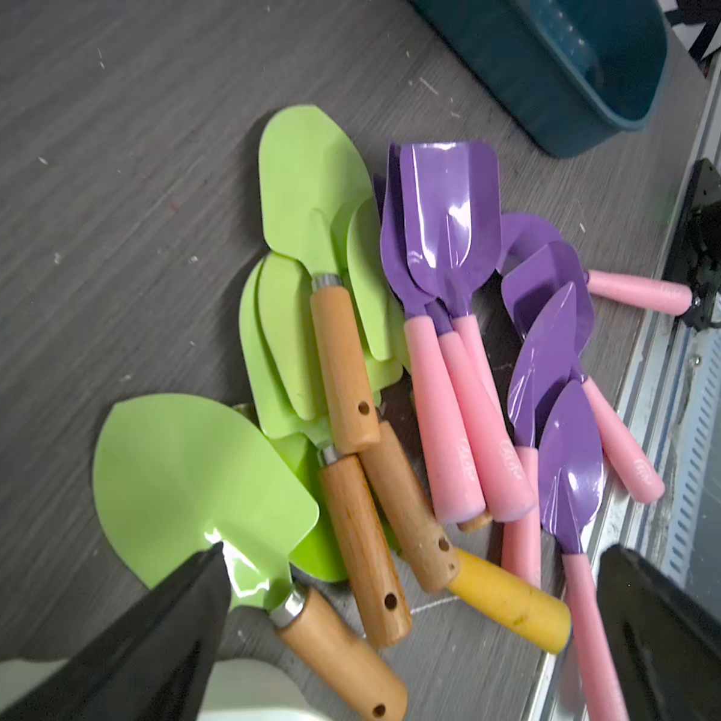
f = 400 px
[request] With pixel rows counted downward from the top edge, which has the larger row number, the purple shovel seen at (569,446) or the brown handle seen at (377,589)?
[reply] the brown handle
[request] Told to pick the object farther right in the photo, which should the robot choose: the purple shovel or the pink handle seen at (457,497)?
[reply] the purple shovel
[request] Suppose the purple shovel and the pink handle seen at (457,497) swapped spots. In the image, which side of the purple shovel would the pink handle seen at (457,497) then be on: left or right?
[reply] right
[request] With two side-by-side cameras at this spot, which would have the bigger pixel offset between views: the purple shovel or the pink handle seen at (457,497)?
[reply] the pink handle
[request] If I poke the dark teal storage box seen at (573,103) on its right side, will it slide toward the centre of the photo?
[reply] yes
